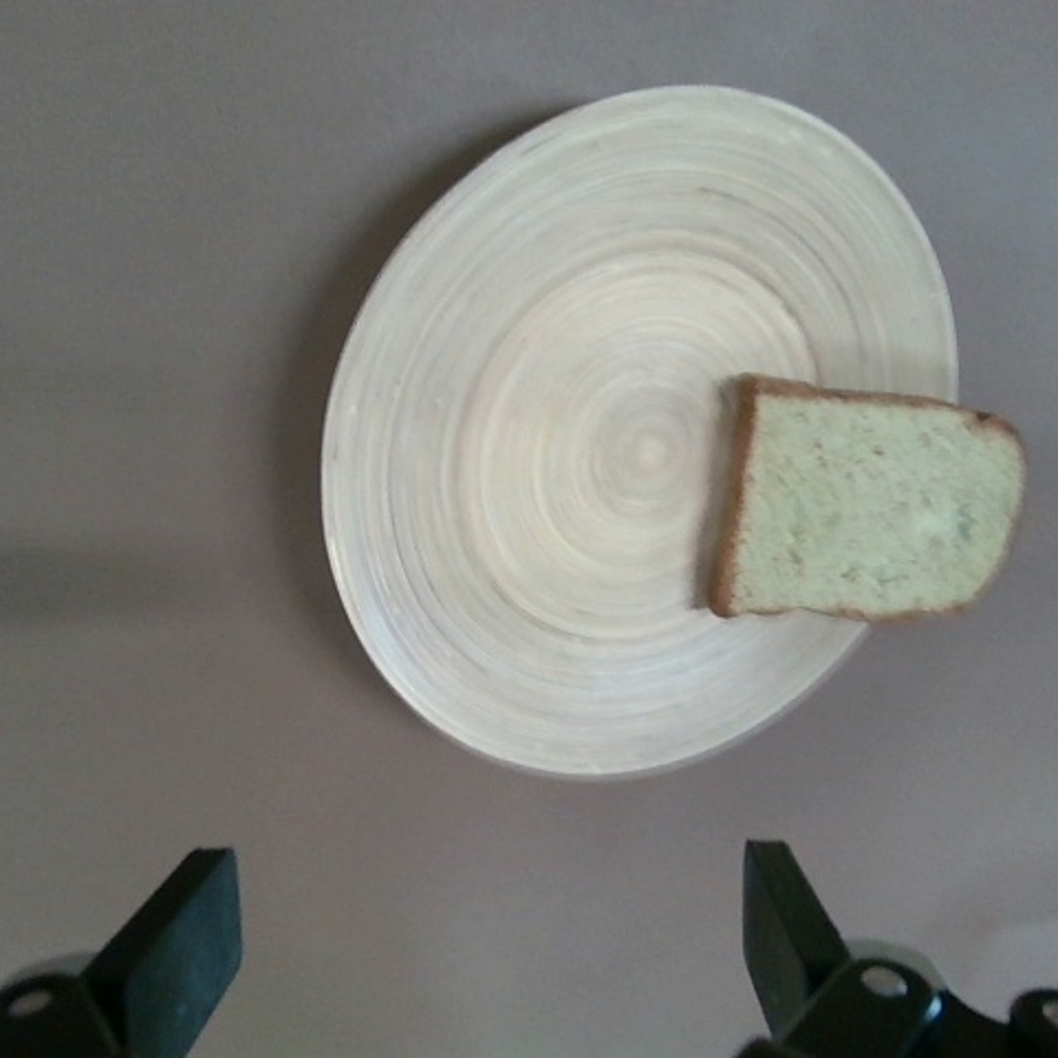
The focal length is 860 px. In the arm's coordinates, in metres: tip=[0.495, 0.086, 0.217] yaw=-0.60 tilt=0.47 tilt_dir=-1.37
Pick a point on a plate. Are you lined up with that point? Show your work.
Plate: at (671, 241)
Where the gripper would land: (352, 522)
Gap right in the picture ≈ 0.144 m
Gap up in the picture ≈ 0.094 m
Picture right, in the arm's axes = (cos(yaw), sin(yaw)) = (cos(-0.60), sin(-0.60)) = (0.825, -0.565)
Picture up, in the arm's axes = (-sin(yaw), cos(yaw)) = (0.565, 0.825)
Move = gap right × picture right + gap up × picture up = 0.144 × (0.825, -0.565) + 0.094 × (0.565, 0.825) = (0.172, -0.004) m
New position = tip + move = (0.495, 0.086) + (0.172, -0.004) = (0.667, 0.082) m
Length of the move = √(0.172² + (-0.004)²) = 0.172 m
Lined up (within 0.02 m)? 0.172 ≥ 0.02, so no
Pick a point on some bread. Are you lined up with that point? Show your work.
Bread: at (878, 501)
Where the gripper would land: (352, 522)
Gap right in the picture ≈ 0.242 m
Gap up in the picture ≈ -0.025 m, ignoring height (the point only appears above the landing spot because of the viewpoint)
Picture right, in the arm's axes = (cos(yaw), sin(yaw)) = (cos(-0.60), sin(-0.60)) = (0.825, -0.565)
Picture up, in the arm's axes = (-sin(yaw), cos(yaw)) = (0.565, 0.825)
Move = gap right × picture right + gap up × picture up = 0.242 × (0.825, -0.565) + (-0.025) × (0.565, 0.825) = (0.186, -0.157) m
New position = tip + move = (0.495, 0.086) + (0.186, -0.157) = (0.681, -0.071) m
Length of the move = √(0.186² + (-0.157)²) = 0.243 m
Lined up (within 0.02 m)? 0.243 ≥ 0.02, so no
